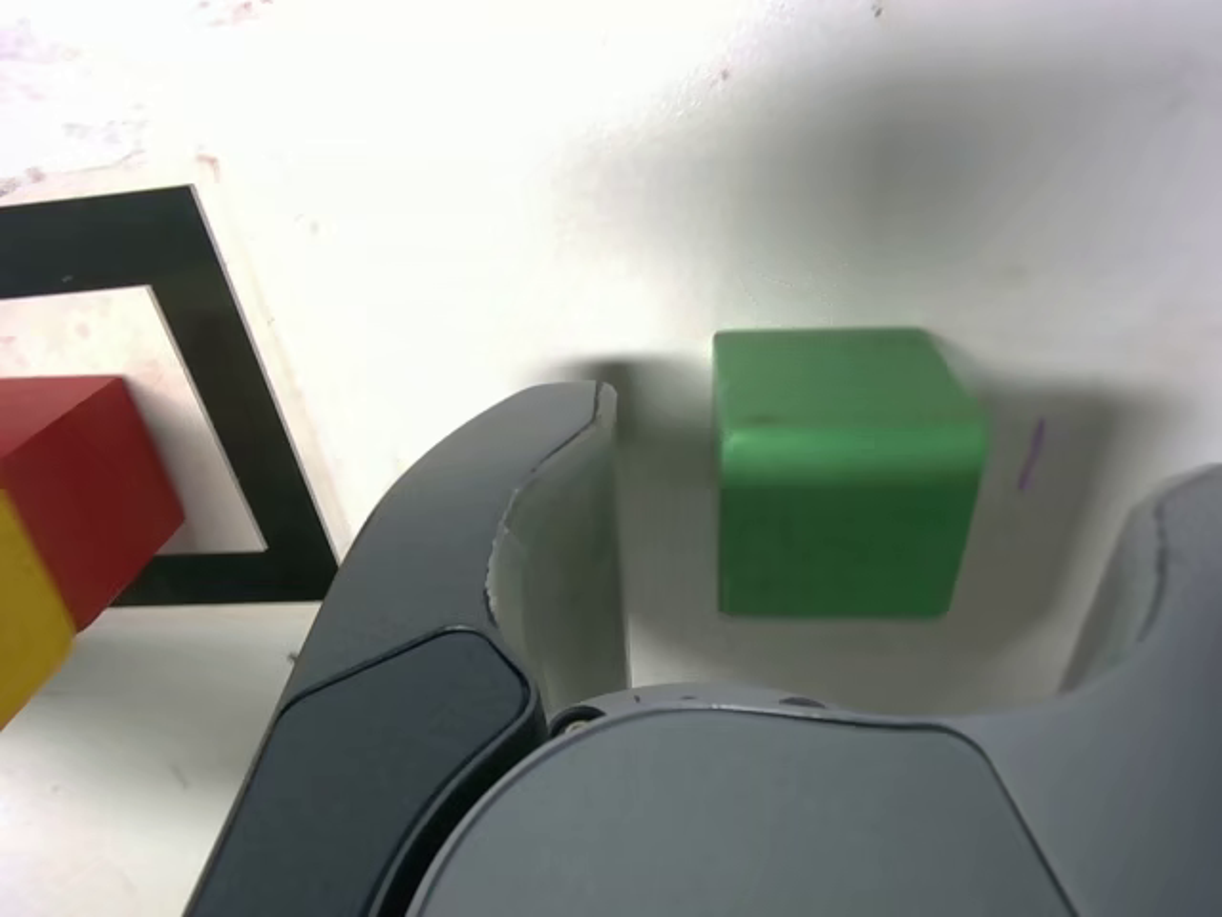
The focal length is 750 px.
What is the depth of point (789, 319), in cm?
14.6
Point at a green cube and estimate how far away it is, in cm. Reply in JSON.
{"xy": [850, 434], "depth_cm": 11.3}
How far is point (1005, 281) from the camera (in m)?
0.138
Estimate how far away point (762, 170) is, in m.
0.131
